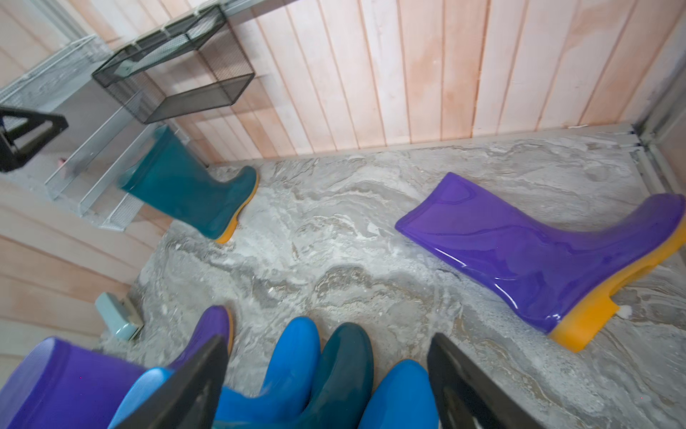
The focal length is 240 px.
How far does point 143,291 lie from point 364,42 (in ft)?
2.662

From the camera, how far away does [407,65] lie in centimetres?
48.3

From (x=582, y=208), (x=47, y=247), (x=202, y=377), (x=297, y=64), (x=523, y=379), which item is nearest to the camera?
(x=202, y=377)

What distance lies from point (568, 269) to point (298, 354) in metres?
0.397

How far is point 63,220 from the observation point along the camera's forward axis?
1.992 feet

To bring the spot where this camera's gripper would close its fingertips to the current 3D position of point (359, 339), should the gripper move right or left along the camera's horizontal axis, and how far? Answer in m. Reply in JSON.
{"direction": "right", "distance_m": 0.047}

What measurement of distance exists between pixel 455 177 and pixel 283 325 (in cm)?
42.9

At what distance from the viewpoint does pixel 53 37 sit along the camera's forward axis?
571mm

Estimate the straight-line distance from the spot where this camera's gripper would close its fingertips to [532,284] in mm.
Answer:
359

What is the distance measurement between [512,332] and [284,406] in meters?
0.339

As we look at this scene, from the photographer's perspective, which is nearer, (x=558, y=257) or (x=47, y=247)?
(x=558, y=257)

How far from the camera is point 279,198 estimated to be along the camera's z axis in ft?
2.207

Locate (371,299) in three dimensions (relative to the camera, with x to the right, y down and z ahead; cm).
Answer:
(7.7, 15.0, 43.8)

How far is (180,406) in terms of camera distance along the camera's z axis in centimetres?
6.0

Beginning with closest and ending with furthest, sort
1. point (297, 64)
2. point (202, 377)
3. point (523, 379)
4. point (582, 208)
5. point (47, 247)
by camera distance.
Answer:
point (202, 377) < point (523, 379) < point (582, 208) < point (297, 64) < point (47, 247)

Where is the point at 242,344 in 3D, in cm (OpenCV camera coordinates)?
(-17.4, 24.9, 48.2)

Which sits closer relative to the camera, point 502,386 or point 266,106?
point 502,386

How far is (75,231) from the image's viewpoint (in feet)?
2.060

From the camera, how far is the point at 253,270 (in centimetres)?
57.1

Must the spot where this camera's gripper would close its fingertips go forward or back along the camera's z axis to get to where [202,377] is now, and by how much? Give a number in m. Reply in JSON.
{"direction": "back", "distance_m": 0.024}

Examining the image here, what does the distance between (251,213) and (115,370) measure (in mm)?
420

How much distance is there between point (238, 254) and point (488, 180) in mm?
591

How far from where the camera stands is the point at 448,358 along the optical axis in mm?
81

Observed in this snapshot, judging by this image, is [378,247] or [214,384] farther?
[378,247]

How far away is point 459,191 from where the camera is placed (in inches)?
17.40

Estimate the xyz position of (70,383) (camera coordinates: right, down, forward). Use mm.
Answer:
(-289, 180, 268)

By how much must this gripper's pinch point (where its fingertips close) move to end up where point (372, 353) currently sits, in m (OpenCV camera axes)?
(0.067, 0.155, 0.277)
